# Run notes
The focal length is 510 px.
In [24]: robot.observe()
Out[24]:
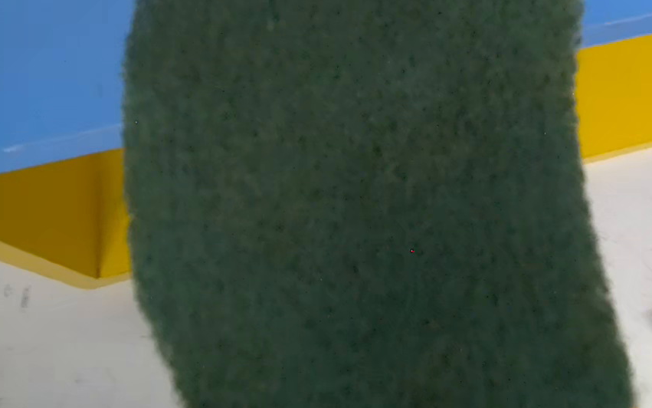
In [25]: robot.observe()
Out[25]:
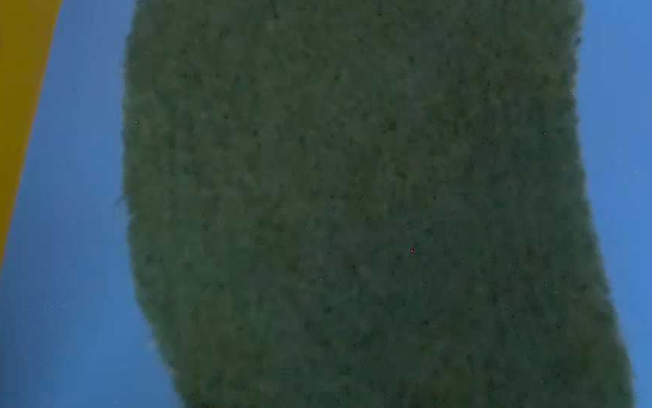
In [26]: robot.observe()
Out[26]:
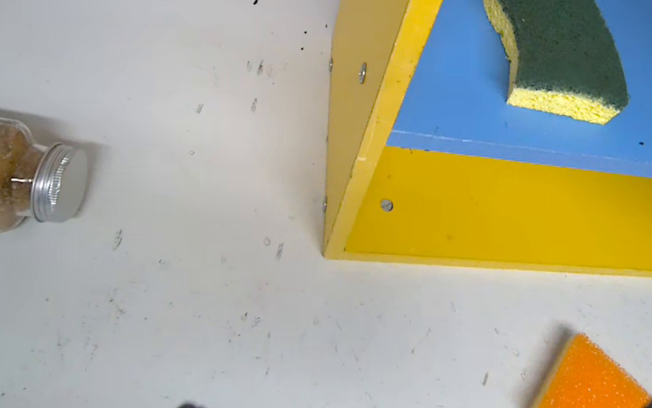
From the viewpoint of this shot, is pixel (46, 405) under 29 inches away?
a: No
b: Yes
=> b
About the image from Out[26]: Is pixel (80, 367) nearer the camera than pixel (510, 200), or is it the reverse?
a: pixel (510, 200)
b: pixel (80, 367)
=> b
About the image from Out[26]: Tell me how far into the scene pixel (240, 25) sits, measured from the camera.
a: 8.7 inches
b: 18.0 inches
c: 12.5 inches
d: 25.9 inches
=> b
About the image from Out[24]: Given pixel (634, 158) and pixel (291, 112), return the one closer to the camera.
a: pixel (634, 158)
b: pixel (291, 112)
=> b
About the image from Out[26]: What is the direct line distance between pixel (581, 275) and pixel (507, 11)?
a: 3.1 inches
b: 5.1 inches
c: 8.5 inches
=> c
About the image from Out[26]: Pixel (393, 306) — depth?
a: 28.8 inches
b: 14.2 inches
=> b
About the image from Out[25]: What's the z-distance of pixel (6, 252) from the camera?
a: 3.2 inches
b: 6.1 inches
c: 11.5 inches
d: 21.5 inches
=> b
